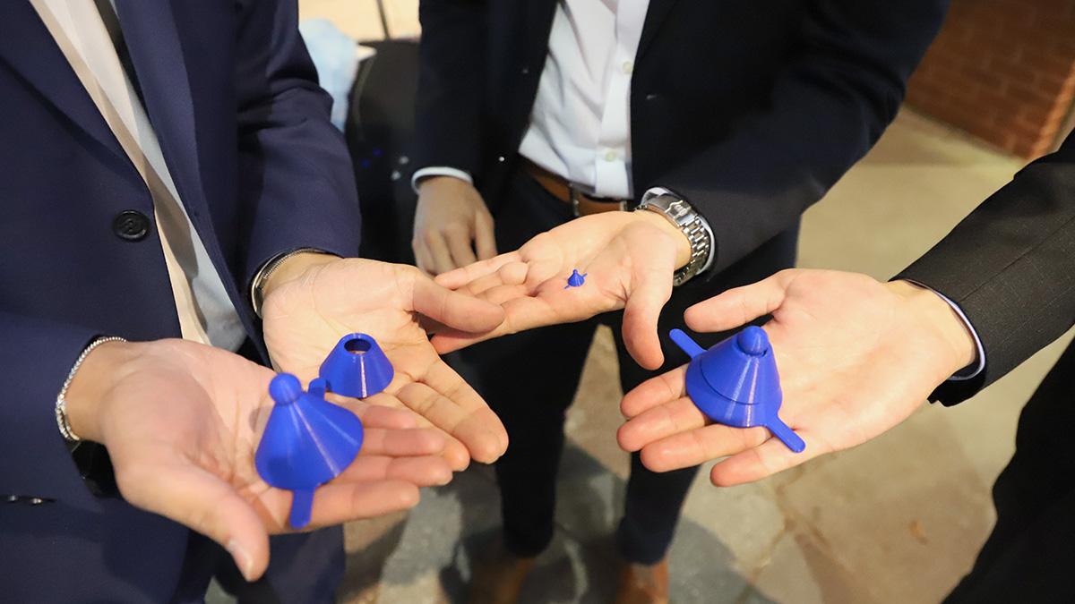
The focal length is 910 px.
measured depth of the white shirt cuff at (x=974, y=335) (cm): 49.2
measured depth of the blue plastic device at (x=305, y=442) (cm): 45.0
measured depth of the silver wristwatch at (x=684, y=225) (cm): 57.4
